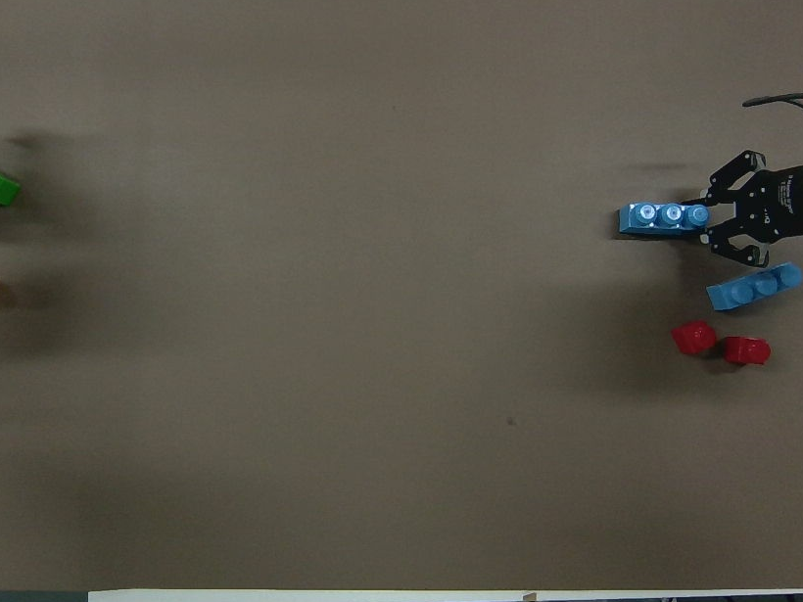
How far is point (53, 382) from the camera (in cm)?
83.8
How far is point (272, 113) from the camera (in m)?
0.880
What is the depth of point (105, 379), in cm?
83.9
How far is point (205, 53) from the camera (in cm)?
88.9
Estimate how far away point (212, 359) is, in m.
0.845
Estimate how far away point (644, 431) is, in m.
0.837
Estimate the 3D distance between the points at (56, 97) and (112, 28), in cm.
11.6
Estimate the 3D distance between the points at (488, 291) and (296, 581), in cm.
42.6
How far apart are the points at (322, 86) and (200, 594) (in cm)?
65.4
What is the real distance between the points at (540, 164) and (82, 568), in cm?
75.4
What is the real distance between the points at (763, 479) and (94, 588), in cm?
82.3
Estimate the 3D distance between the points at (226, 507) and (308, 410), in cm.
15.1
